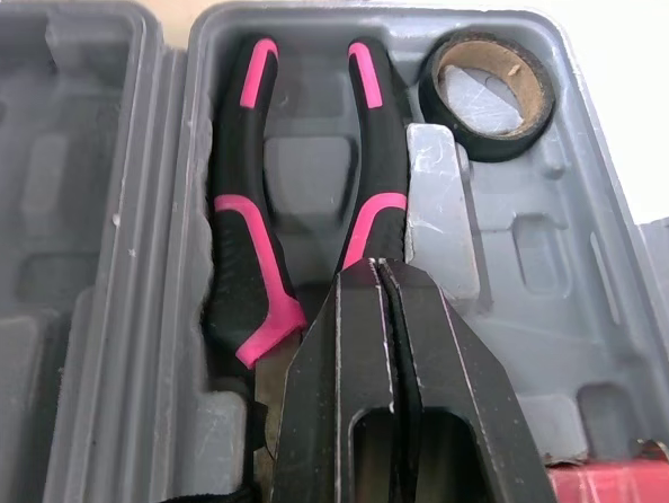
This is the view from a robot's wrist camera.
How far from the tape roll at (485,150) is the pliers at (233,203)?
Straight line: 0.075 metres.
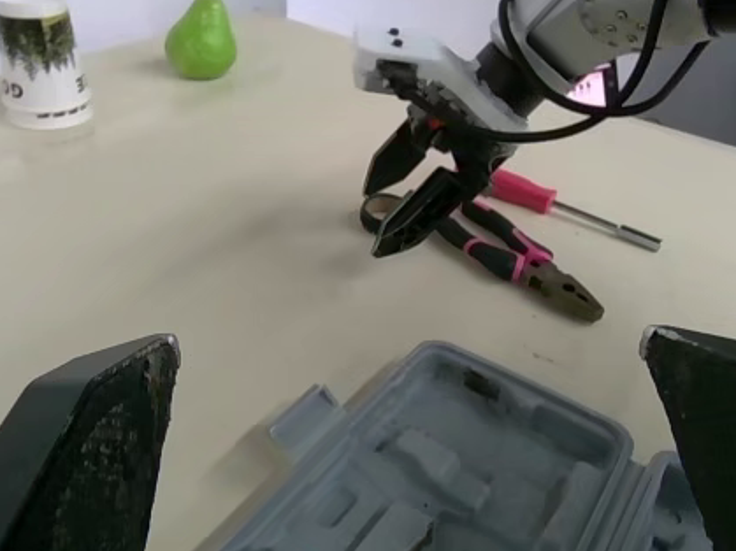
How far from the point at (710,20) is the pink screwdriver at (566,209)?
Straight line: 0.258 metres.
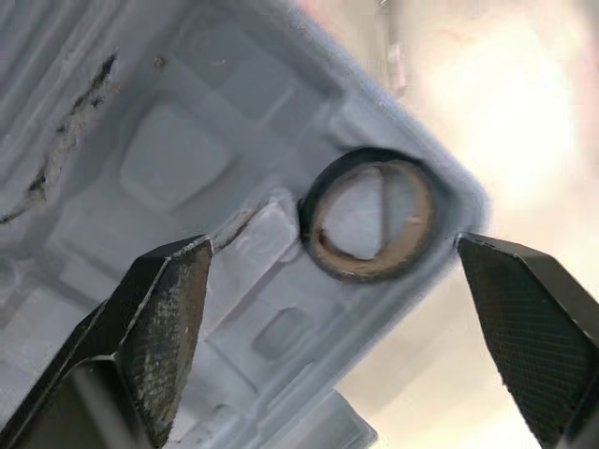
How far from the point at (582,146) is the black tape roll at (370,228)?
Straight line: 0.085 metres.
